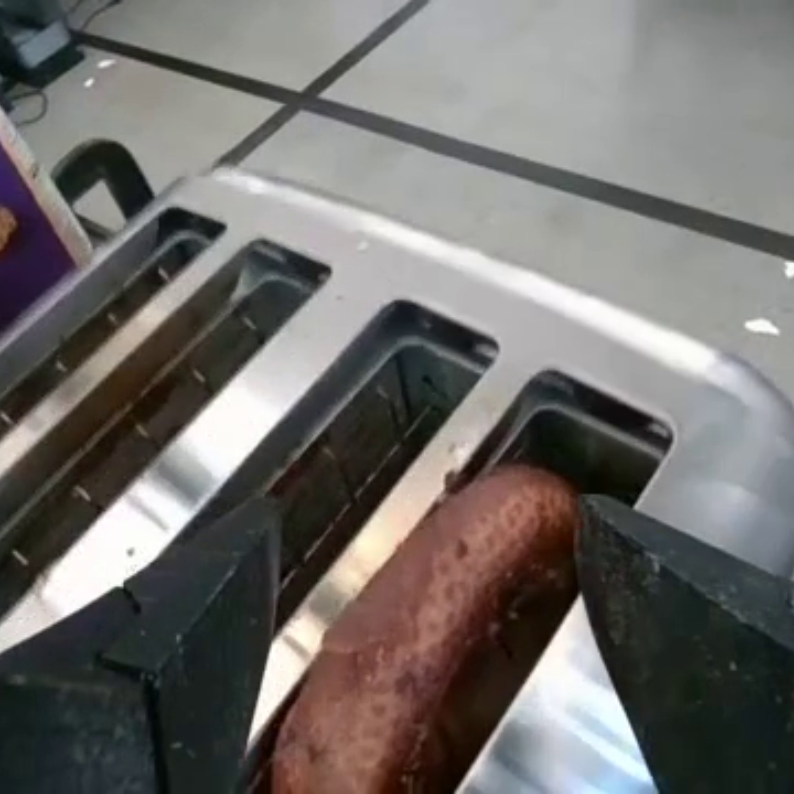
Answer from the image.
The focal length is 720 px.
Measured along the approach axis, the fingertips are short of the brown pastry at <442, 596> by 2.0 cm.
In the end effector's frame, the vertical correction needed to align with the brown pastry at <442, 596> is 2.8 cm down.
